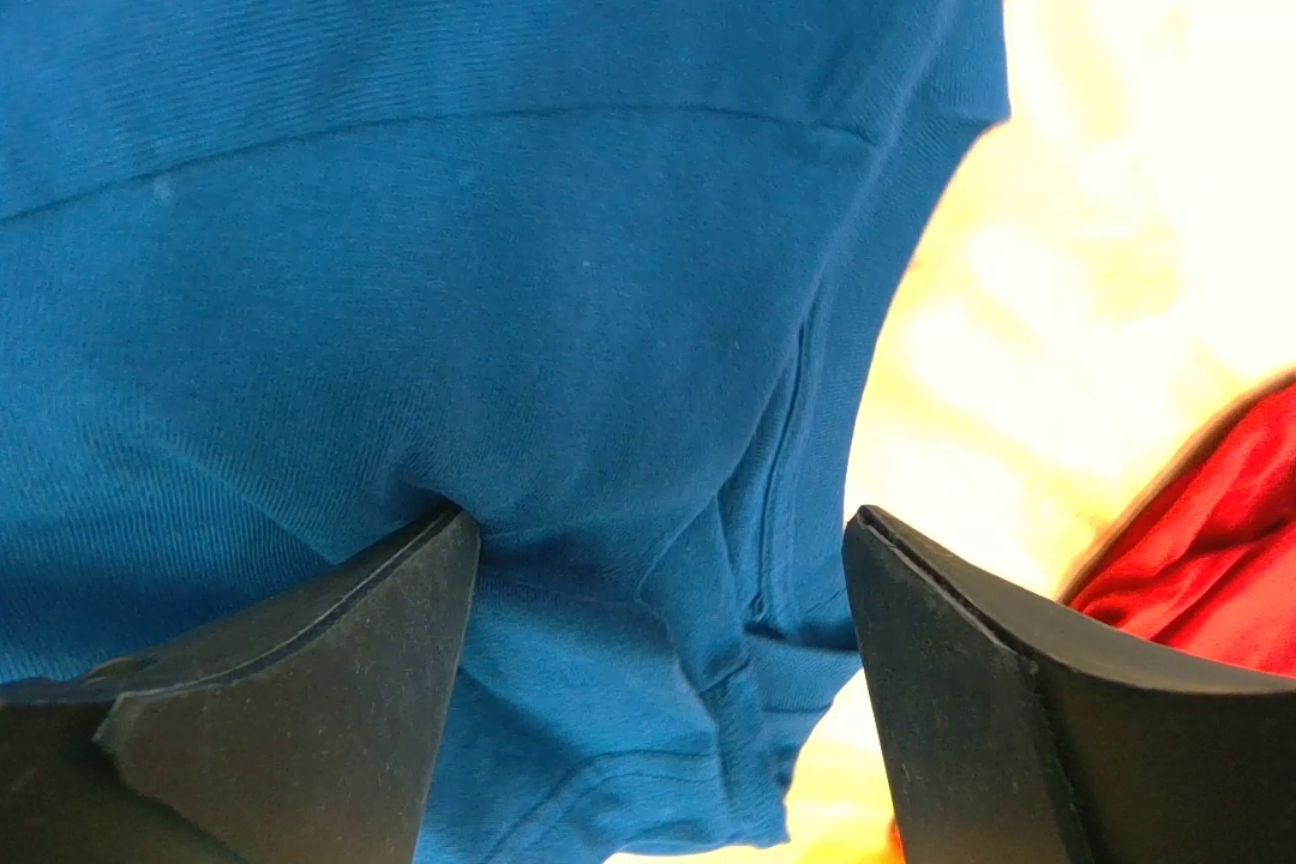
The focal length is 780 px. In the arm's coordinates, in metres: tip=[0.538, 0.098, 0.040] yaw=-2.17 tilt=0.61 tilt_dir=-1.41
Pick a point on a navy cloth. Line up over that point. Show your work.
Navy cloth: at (363, 259)
Going straight down, the gripper lands at: (636, 495)
Offset right in the picture ≈ -0.042 m
Offset up in the picture ≈ 0.053 m
Picture right, in the arm's axes = (cos(yaw), sin(yaw)) = (cos(-2.17), sin(-2.17)) = (-0.564, -0.826)
Picture up, in the arm's axes = (-sin(yaw), cos(yaw)) = (0.826, -0.564)
Move = offset right * picture right + offset up * picture up = -0.042 * (-0.564, -0.826) + 0.053 * (0.826, -0.564) = (0.067, 0.005) m
Goal = tip + move = (0.538, 0.098) + (0.067, 0.005) = (0.605, 0.103) m
Distance to move = sqrt(0.067^2 + 0.005^2) = 0.067 m
Lined up before moving (within 0.02 m)? 0.067 >= 0.02, so no
